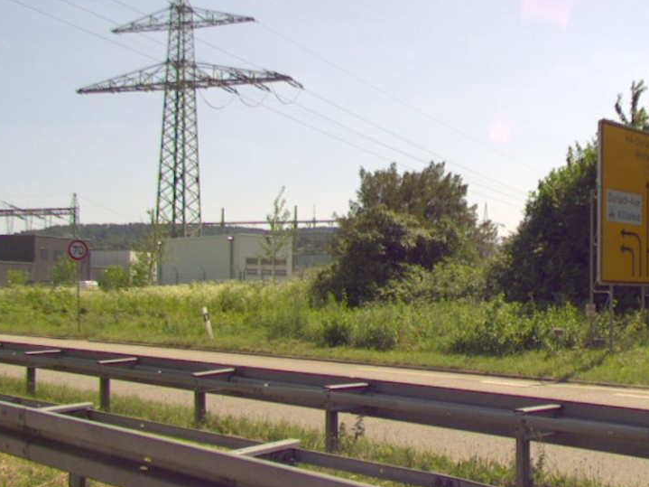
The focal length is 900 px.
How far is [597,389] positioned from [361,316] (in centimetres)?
1271

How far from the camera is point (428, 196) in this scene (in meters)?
37.5

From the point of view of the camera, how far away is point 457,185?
1564 inches

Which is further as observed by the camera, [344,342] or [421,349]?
[344,342]

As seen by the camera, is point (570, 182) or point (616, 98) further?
point (570, 182)

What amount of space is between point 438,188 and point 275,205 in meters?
7.62

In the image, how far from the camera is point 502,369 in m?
18.4

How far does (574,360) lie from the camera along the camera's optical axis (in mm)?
18155

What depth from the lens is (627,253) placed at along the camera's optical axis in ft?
61.9

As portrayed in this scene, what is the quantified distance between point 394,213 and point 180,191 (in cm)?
3493

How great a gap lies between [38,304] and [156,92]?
31514 mm

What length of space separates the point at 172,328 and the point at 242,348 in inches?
221

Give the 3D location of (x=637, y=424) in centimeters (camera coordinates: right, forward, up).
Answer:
(392, 1082, -220)

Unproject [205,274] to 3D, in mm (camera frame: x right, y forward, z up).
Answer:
(-6241, 49552, -1636)

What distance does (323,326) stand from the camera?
23.9 m

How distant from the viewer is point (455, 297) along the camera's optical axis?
30.4 m

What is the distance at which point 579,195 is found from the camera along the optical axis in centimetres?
2744

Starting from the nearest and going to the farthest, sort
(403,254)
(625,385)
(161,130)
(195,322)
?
1. (625,385)
2. (195,322)
3. (403,254)
4. (161,130)

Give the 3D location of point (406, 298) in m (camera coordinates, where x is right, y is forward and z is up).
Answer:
(2.96, 31.57, -1.88)

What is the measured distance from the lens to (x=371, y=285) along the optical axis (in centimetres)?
3324

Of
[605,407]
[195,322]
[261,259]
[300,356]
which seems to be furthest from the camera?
[261,259]

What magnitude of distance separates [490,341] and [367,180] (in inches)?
769

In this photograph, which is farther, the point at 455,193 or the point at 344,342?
the point at 455,193
